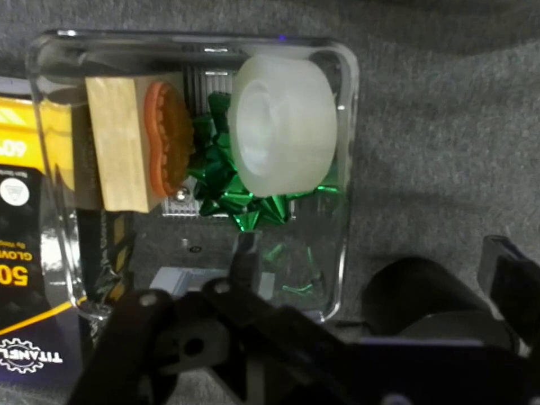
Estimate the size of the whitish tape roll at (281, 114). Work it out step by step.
Actual span ≈ 4.9 cm
Edges: (275, 56), (290, 192)
Apparent span = √((290 - 275)² + (192 - 56)²) = 137 px
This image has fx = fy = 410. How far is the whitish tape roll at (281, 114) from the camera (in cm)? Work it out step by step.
Depth = focal length · actual span / apparent span = 410 · 4.9 / 137 = 14.7 cm
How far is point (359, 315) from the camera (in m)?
0.249
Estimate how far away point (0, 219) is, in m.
0.164
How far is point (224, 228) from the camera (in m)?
0.226
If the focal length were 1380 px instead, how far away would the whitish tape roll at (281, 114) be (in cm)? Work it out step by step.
Depth = focal length · actual span / apparent span = 1380 · 4.9 / 137 = 49.4 cm
